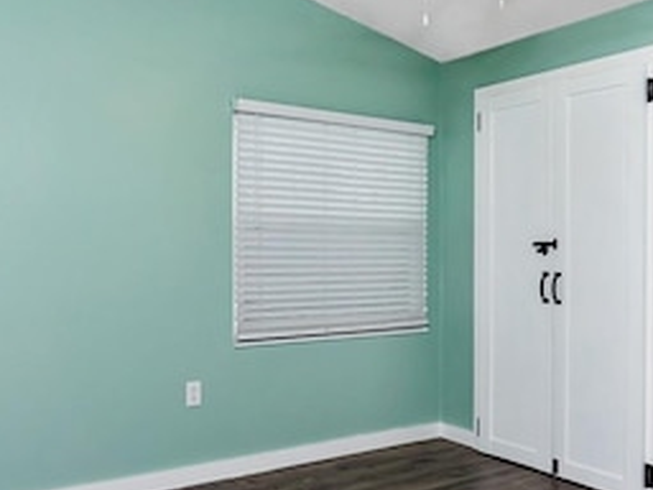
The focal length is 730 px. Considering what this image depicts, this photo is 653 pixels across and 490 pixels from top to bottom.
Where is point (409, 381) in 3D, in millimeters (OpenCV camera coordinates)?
(534, 871, 4606)

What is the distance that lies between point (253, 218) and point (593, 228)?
1803 millimetres

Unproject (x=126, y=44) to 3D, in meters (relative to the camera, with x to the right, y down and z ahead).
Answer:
(-0.98, -0.99, 3.62)

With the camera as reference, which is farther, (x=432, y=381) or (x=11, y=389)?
(x=432, y=381)

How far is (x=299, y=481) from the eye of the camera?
3.83m

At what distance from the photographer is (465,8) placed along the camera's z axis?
13.1 ft

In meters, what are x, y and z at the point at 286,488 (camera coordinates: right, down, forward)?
(-0.20, 1.25, 3.71)

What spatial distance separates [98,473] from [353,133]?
234 cm

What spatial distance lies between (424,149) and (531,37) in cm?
97

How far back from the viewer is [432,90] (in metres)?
4.74

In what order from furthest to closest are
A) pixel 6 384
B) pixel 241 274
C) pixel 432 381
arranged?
pixel 432 381
pixel 241 274
pixel 6 384

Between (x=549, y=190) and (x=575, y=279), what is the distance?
51 cm

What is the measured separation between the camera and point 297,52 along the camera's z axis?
4160mm

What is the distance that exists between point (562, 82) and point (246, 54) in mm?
1713

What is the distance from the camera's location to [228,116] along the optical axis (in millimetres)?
3914

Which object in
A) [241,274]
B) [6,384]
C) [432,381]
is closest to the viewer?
[6,384]

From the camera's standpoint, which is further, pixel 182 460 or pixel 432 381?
pixel 432 381

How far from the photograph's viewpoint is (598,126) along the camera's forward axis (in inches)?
147

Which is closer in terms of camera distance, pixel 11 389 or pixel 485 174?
pixel 11 389

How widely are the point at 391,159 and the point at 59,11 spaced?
2067mm

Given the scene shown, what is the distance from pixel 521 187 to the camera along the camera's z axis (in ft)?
13.7

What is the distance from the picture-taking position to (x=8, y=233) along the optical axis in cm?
332

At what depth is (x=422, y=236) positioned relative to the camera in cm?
470
